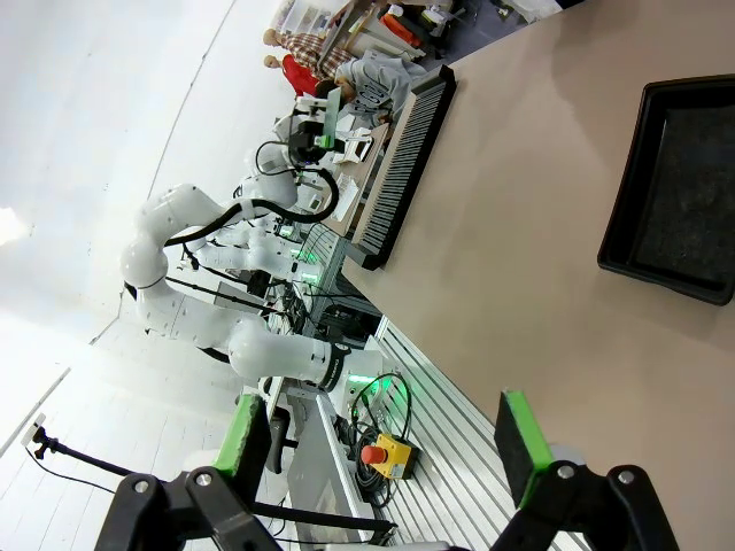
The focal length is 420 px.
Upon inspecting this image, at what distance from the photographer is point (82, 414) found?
2.970 meters

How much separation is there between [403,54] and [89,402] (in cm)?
476.5

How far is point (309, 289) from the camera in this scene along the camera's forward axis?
6.948ft

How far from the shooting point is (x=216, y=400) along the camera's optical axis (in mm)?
4506

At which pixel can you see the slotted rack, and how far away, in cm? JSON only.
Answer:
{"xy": [403, 162], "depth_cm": 91.3}

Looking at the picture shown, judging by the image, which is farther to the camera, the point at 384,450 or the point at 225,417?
the point at 225,417

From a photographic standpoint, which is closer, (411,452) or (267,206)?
(411,452)

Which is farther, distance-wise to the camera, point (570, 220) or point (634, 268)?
point (570, 220)

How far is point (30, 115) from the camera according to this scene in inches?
144.94

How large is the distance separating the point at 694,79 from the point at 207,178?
523.1cm

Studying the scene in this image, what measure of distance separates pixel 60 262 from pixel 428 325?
564.7 cm

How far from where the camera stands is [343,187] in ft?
7.416

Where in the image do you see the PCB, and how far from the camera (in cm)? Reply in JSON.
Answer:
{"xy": [329, 114], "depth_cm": 85.6}

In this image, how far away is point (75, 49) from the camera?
3654mm

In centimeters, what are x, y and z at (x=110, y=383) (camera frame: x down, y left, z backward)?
(104.0, 270.4, -365.0)

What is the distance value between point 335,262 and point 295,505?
125.9 centimetres

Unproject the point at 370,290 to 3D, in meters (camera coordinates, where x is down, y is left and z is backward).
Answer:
(0.014, -0.002, -0.920)

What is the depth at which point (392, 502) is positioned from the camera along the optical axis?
0.811 meters

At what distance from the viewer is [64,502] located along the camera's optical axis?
2070 mm

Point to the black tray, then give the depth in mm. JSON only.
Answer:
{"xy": [678, 195], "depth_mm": 274}
